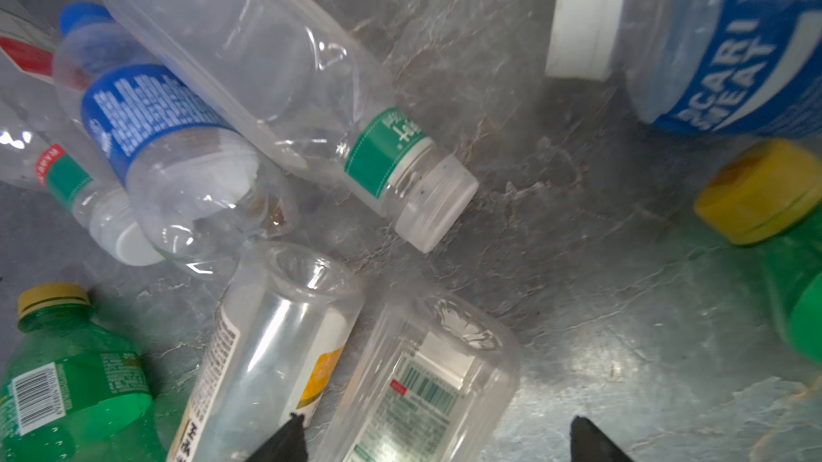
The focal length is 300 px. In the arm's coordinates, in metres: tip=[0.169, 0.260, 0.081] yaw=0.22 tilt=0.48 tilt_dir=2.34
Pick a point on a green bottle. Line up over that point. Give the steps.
Green bottle: pixel (79, 442)
Where the gripper would land: (442, 416)
Gap right in the picture ≈ -0.210 m
Gap up in the picture ≈ -0.048 m
Picture right, in the arm's axes = (cos(yaw), sin(yaw)) = (cos(0.22), sin(0.22)) = (0.976, 0.218)
Picture up, in the arm's axes = (-sin(yaw), cos(yaw)) = (-0.218, 0.976)
Move = gap right × picture right + gap up × picture up = -0.210 × (0.976, 0.218) + (-0.048) × (-0.218, 0.976) = (-0.194, -0.093) m
New position = tip + move = (0.169, 0.260) + (-0.194, -0.093) = (-0.025, 0.167) m
Distance to move = √((-0.194)² + (-0.093)²) = 0.215 m
Lined up already (within 0.02 m)? 0.215 ≥ 0.02, so no
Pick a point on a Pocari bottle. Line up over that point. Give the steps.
Pocari bottle: pixel (729, 66)
Where the gripper would land: (442, 416)
Gap right in the picture ≈ 0.081 m
Gap up in the picture ≈ 0.102 m
Picture right, in the arm's axes = (cos(yaw), sin(yaw)) = (cos(0.22), sin(0.22)) = (0.976, 0.218)
Picture up, in the arm's axes = (-sin(yaw), cos(yaw)) = (-0.218, 0.976)
Move = gap right × picture right + gap up × picture up = 0.081 × (0.976, 0.218) + 0.102 × (-0.218, 0.976) = (0.057, 0.117) m
New position = tip + move = (0.169, 0.260) + (0.057, 0.117) = (0.226, 0.377) m
Distance to move = √(0.057² + 0.117²) = 0.130 m
Lined up already (within 0.02 m)? 0.130 ≥ 0.02, so no
